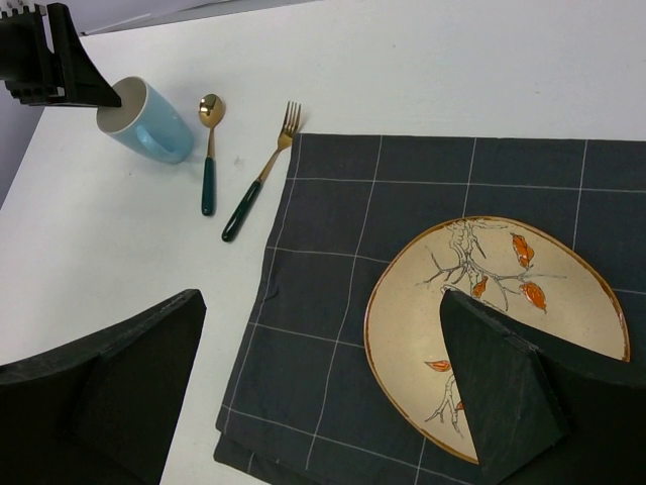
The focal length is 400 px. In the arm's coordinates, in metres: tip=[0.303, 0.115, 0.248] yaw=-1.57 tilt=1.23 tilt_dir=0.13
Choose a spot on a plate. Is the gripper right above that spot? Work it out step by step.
Plate: at (512, 267)
Where the gripper would land: (417, 347)
Gap right in the picture ≈ 0.088 m
Gap up in the picture ≈ 0.065 m
Picture right, in the arm's axes = (cos(yaw), sin(yaw)) = (cos(-1.57), sin(-1.57)) = (0.001, -1.000)
Picture up, in the arm's axes = (-sin(yaw), cos(yaw)) = (1.000, 0.001)
Move = gap right * picture right + gap up * picture up = 0.088 * (0.001, -1.000) + 0.065 * (1.000, 0.001) = (0.065, -0.088) m
Goal = tip + move = (0.303, 0.115) + (0.065, -0.088) = (0.368, 0.027) m
Length of the move = sqrt(0.065^2 + (-0.088)^2) = 0.109 m
Lined up (within 0.02 m)? 0.109 >= 0.02, so no
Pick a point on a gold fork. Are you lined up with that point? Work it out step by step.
Gold fork: at (293, 113)
Where the gripper would land: (417, 347)
Gap right in the picture ≈ -0.130 m
Gap up in the picture ≈ 0.292 m
Picture right, in the arm's axes = (cos(yaw), sin(yaw)) = (cos(-1.57), sin(-1.57)) = (0.001, -1.000)
Picture up, in the arm's axes = (-sin(yaw), cos(yaw)) = (1.000, 0.001)
Move = gap right * picture right + gap up * picture up = -0.130 * (0.001, -1.000) + 0.292 * (1.000, 0.001) = (0.292, 0.130) m
Goal = tip + move = (0.303, 0.115) + (0.292, 0.130) = (0.595, 0.245) m
Length of the move = sqrt(0.292^2 + 0.130^2) = 0.320 m
Lined up (within 0.02 m)? 0.320 >= 0.02, so no
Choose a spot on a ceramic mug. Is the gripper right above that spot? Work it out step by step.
Ceramic mug: at (146, 125)
Where the gripper would land: (417, 347)
Gap right in the picture ≈ -0.284 m
Gap up in the picture ≈ 0.260 m
Picture right, in the arm's axes = (cos(yaw), sin(yaw)) = (cos(-1.57), sin(-1.57)) = (0.001, -1.000)
Picture up, in the arm's axes = (-sin(yaw), cos(yaw)) = (1.000, 0.001)
Move = gap right * picture right + gap up * picture up = -0.284 * (0.001, -1.000) + 0.260 * (1.000, 0.001) = (0.260, 0.284) m
Goal = tip + move = (0.303, 0.115) + (0.260, 0.284) = (0.563, 0.399) m
Length of the move = sqrt(0.260^2 + 0.284^2) = 0.385 m
Lined up (within 0.02 m)? 0.385 >= 0.02, so no
